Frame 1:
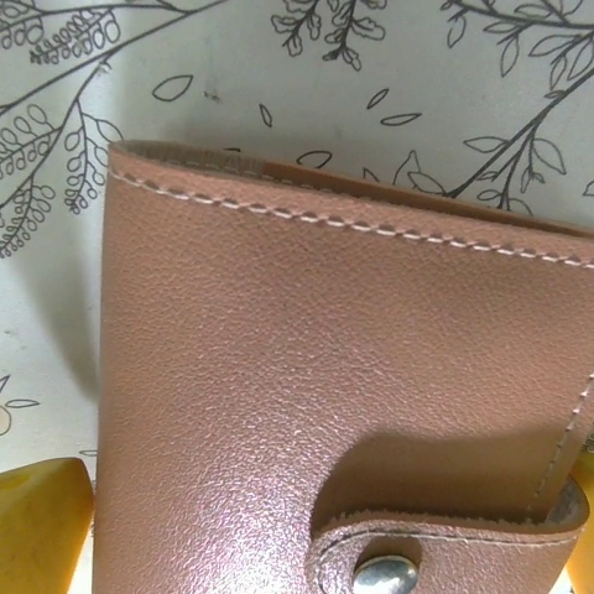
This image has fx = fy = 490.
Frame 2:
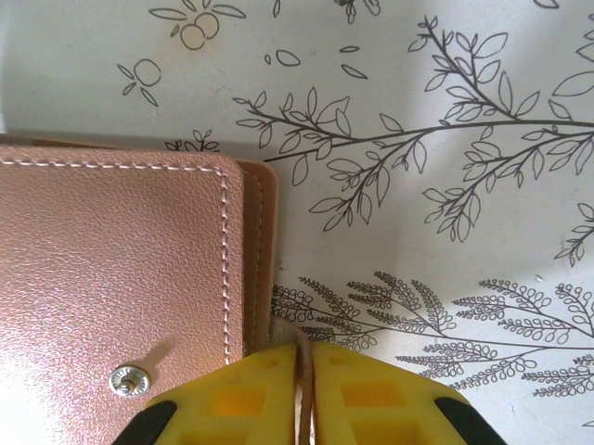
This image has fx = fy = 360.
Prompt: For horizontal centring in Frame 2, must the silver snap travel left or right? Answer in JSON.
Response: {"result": "right"}

